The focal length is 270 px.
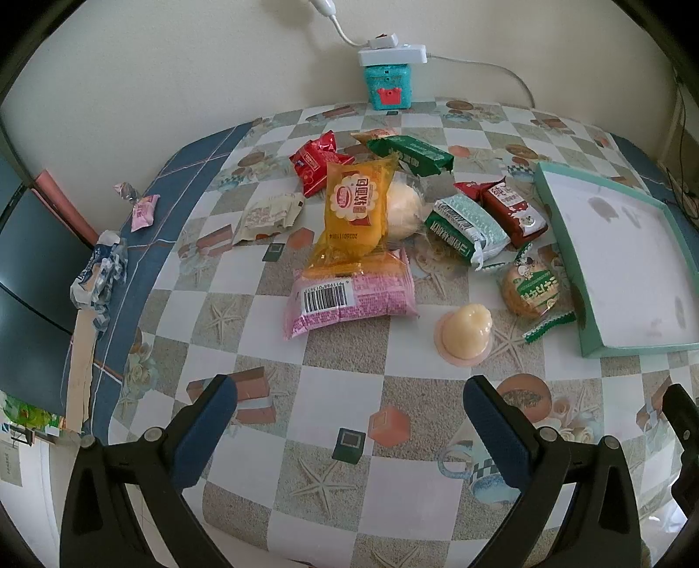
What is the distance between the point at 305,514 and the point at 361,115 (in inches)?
21.90

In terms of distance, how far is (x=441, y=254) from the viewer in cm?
23.4

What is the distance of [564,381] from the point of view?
0.158 meters

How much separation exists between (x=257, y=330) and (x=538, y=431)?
226 mm

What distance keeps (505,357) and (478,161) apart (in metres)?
0.254

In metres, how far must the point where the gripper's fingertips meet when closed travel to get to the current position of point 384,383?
0.074

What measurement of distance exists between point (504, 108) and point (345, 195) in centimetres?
45.3

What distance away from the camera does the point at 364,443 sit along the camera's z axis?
0.173 m

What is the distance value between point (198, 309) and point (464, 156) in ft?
1.250

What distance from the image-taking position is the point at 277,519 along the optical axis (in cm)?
15.1

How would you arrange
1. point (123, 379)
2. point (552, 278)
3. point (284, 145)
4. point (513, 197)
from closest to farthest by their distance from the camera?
point (552, 278) → point (513, 197) → point (123, 379) → point (284, 145)

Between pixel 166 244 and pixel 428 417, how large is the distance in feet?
1.354

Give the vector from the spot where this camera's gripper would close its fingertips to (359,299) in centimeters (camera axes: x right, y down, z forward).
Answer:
(0.8, -3.6, 6.4)

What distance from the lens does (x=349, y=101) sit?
444mm

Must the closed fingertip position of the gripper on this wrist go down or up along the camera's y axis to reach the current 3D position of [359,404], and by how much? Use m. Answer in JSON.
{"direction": "down", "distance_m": 0.043}

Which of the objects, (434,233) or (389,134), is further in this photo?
(389,134)

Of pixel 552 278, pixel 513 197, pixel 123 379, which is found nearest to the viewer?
pixel 552 278

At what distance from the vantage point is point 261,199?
330mm

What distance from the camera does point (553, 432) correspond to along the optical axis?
59 millimetres

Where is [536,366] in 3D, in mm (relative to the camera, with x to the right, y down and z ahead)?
(150, 53, 171)

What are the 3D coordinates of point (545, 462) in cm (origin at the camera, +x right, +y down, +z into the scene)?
(5.5, 4.5, 4.9)

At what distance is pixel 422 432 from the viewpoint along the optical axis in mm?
169

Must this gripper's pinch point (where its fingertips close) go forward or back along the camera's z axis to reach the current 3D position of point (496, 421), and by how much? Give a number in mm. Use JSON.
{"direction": "back", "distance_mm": 55}

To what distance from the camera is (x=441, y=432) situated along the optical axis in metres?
0.166

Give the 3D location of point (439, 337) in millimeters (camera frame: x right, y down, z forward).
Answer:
(72, 29, 201)

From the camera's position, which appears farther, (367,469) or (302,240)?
(302,240)

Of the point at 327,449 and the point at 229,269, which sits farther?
the point at 229,269
